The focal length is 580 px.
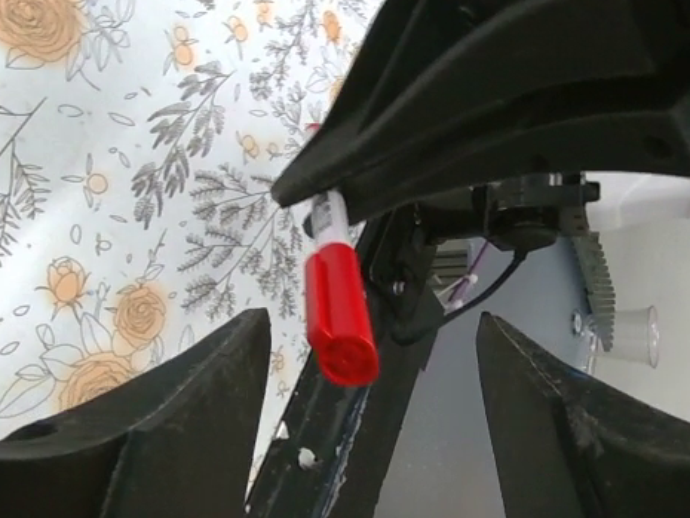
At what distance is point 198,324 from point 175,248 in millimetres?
42

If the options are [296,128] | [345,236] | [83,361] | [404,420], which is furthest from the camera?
[404,420]

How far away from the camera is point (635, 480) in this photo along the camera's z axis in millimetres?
56

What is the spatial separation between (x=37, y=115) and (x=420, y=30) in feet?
0.579

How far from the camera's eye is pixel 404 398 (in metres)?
0.460

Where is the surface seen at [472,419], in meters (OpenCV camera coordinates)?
(0.123, 0.154, 0.553)

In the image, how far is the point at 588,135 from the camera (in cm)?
13.3

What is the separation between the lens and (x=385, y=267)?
0.440 m

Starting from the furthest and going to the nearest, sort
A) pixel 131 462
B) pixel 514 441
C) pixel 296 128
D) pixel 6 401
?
pixel 296 128 → pixel 6 401 → pixel 514 441 → pixel 131 462

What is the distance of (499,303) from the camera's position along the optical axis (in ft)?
2.022

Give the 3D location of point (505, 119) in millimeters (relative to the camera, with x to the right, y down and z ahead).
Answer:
(41, -35, 145)

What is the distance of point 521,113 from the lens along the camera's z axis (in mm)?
142

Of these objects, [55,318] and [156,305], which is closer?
[55,318]

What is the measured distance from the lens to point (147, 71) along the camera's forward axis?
29.5 cm

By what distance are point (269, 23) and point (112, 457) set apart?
1.132ft

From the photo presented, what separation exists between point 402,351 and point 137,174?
0.254 metres

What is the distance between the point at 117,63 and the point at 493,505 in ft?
1.709

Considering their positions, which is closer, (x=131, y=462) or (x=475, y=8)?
(x=131, y=462)

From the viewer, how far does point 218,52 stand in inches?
13.08

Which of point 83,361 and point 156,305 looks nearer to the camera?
point 83,361

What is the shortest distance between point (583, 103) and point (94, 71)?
0.749 ft

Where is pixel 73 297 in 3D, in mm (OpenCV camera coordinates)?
(-118, 17, 261)

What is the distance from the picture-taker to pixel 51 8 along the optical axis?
0.851 feet
